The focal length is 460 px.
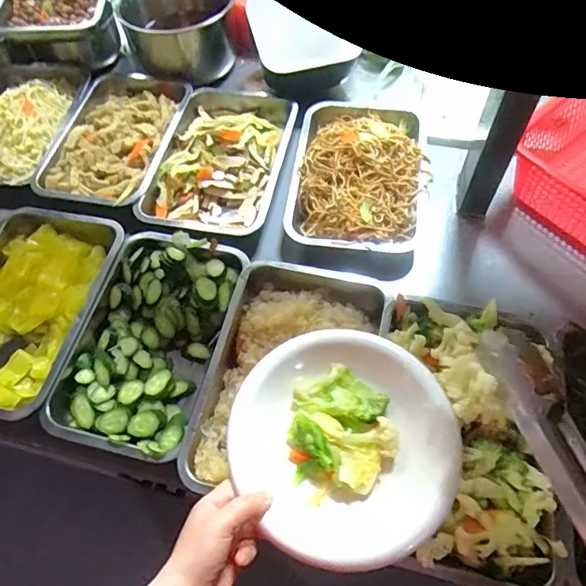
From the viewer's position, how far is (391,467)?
45.4 cm

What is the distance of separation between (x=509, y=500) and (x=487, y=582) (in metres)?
0.081

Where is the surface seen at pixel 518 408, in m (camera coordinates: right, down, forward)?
(0.167, 0.085, 0.348)

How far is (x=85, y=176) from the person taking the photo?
739 millimetres

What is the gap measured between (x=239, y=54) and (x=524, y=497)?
84.6 centimetres

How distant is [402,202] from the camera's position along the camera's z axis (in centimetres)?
67.4

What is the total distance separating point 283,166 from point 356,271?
20.4 cm

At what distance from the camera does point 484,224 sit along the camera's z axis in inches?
27.27

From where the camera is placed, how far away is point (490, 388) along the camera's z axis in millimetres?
362

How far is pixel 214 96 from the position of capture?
2.681 ft

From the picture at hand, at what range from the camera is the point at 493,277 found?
65.6cm

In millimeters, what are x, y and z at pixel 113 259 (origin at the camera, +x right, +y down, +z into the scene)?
(-254, -47, 652)

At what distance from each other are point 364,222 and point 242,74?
0.458 meters

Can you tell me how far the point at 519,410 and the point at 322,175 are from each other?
0.444 metres

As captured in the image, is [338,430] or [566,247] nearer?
[338,430]

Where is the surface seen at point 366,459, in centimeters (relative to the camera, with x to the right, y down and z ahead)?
(7.0, 15.8, 44.4)

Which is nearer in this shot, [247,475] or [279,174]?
[247,475]

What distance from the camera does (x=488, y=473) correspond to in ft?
1.652

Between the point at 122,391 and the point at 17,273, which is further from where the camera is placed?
the point at 17,273

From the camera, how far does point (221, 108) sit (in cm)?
81.3

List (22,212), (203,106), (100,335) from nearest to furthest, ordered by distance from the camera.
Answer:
(100,335) < (22,212) < (203,106)

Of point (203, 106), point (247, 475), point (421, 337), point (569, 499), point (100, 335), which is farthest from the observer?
point (203, 106)

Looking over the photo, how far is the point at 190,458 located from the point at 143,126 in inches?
21.52
